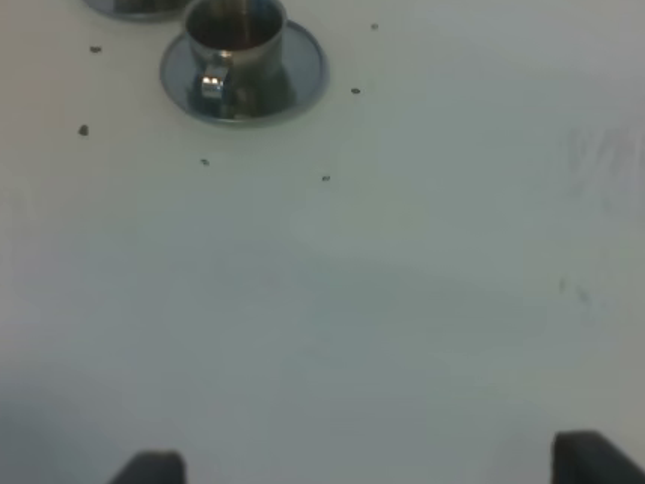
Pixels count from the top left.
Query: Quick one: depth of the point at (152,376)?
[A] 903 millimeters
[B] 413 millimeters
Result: [B] 413 millimeters
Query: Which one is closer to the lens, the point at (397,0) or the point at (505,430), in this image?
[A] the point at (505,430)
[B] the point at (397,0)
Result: [A] the point at (505,430)
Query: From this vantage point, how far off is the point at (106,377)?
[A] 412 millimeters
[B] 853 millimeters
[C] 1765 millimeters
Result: [A] 412 millimeters
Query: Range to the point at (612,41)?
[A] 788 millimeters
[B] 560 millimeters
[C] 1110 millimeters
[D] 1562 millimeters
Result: [B] 560 millimeters
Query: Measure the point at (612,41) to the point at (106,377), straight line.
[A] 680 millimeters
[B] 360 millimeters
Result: [B] 360 millimeters
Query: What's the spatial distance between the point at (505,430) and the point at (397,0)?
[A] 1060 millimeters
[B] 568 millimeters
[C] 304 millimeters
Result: [C] 304 millimeters
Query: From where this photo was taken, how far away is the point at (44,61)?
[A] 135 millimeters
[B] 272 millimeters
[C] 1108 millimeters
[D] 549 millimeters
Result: [D] 549 millimeters
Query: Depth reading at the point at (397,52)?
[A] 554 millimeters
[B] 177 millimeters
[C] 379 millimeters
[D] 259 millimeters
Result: [A] 554 millimeters
